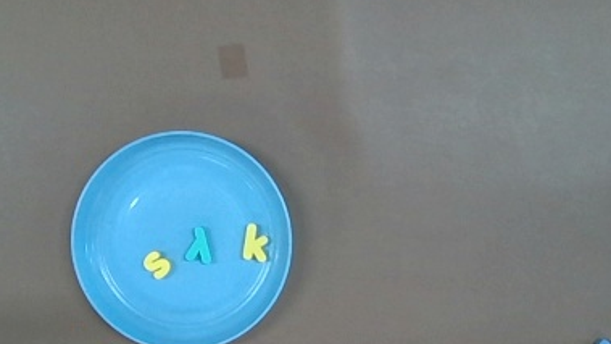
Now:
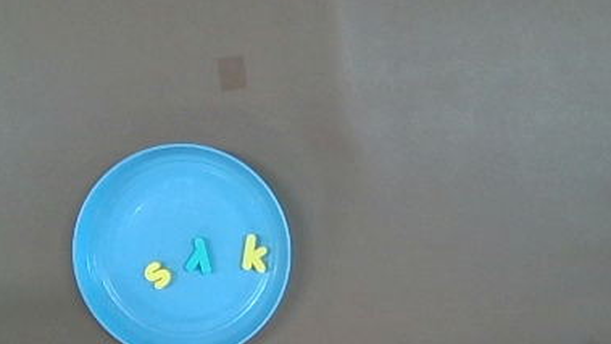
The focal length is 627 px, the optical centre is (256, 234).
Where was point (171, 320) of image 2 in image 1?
[171, 311]
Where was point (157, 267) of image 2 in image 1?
[156, 256]
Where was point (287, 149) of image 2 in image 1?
[288, 137]
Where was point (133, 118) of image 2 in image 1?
[132, 106]
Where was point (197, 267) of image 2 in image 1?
[197, 257]
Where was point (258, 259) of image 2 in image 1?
[259, 248]
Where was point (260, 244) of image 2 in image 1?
[261, 234]
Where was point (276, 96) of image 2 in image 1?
[277, 84]
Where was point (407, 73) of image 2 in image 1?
[408, 61]
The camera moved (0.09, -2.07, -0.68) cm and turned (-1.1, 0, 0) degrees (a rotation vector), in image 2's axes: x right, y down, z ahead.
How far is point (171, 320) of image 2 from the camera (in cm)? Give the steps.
Same point in image 1: (171, 311)
Lens distortion: small
With the camera's turn undone = (171, 311) rotated by (1.1, 0, 0) degrees = (171, 299)
Parallax in y = 299 - 320 = -21 px
Pixels from centre = 299 - 234 = 65 px
Depth = (focal length * move down - pixels from centre * move ahead) / parallax = (627 * (-2.07) - 65 * (-0.68)) / (-21) = (-1297.89 - (-44.2)) / (-21) = -1253.69 / (-21) = 59.7 cm
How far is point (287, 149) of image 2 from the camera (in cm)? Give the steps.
Same point in image 1: (288, 137)
Lens distortion: small
With the camera's turn undone = (288, 137) rotated by (1.1, 0, 0) degrees = (288, 125)
Parallax in y = 125 - 149 = -24 px
Pixels from centre = 125 - 234 = -109 px
Depth = (focal length * move down - pixels from centre * move ahead) / parallax = (627 * (-2.07) - (-109) * (-0.68)) / (-24) = (-1297.89 - 74.12) / (-24) = -1372.01 / (-24) = 57.2 cm
